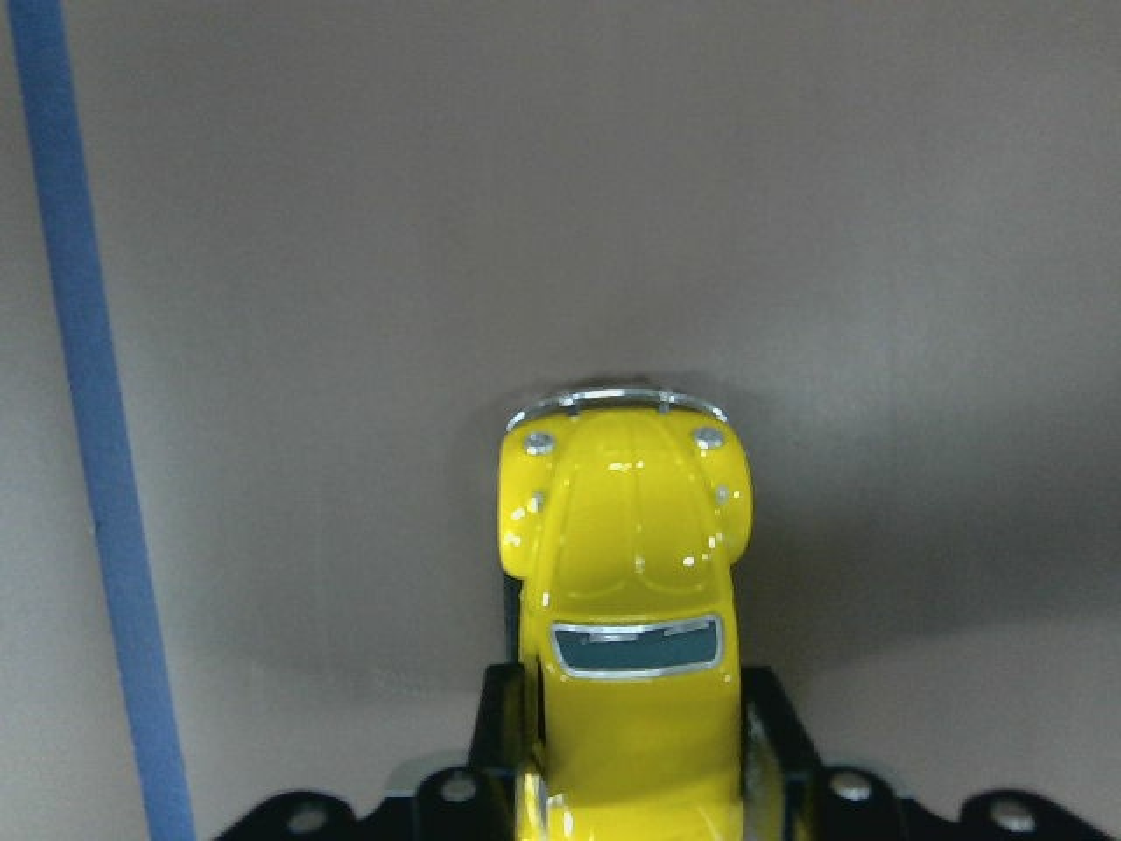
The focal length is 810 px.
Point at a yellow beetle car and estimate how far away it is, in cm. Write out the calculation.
Position in the image: (624, 482)
Edges: (519, 614), (734, 614)
Size in the image = 734 - 519 = 215 px
Actual size ≈ 4.0 cm
Depth = focal length * actual size / size in the image = 810 * 4.0 / 215 = 15.1 cm
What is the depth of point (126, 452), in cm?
16.8
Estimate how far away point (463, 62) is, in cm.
16.0
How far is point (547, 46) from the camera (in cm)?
16.0
